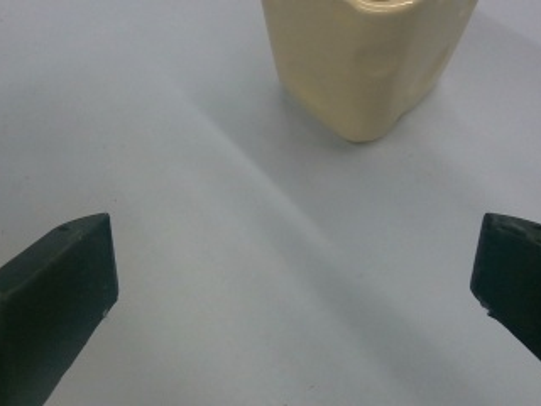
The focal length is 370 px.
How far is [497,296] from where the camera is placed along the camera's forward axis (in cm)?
8.4

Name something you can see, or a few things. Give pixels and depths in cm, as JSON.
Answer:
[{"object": "cup", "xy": [369, 60], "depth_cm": 15.2}]

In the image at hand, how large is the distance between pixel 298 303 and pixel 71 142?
0.671 feet

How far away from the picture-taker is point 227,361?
20.6 centimetres

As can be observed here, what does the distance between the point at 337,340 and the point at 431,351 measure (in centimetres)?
4.8

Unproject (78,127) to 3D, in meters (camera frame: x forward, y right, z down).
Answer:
(0.275, -0.147, -0.058)

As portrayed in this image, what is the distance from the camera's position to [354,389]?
193 millimetres

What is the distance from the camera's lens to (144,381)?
0.689 feet

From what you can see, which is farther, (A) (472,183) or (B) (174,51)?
(B) (174,51)

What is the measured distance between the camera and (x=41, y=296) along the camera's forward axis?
0.210ft

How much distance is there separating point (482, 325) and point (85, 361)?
0.226 meters

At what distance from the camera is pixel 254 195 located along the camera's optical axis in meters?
0.234

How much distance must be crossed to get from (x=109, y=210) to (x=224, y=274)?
0.094 meters

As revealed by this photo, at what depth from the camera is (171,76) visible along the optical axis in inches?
10.80

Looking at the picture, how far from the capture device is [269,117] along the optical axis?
25.0 cm

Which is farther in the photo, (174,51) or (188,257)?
(174,51)

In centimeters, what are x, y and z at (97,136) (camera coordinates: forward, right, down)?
(27.0, -13.0, -5.0)

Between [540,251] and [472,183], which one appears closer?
[540,251]
